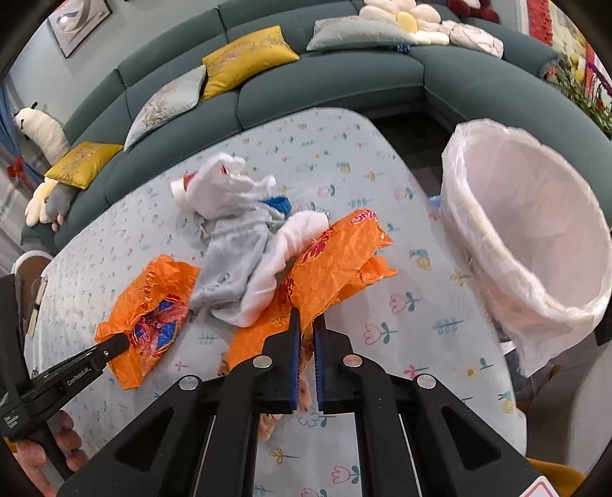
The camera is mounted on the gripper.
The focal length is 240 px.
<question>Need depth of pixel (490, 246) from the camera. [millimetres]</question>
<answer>136 millimetres.</answer>
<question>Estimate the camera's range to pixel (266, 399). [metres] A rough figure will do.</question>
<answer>0.06 metres.</answer>
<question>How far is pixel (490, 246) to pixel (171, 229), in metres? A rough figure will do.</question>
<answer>0.36 metres.</answer>
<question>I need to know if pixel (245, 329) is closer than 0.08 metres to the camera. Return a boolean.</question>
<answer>False</answer>
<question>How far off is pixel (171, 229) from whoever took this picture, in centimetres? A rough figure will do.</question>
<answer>29 centimetres.</answer>
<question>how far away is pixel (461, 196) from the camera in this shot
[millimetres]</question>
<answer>159 millimetres.</answer>
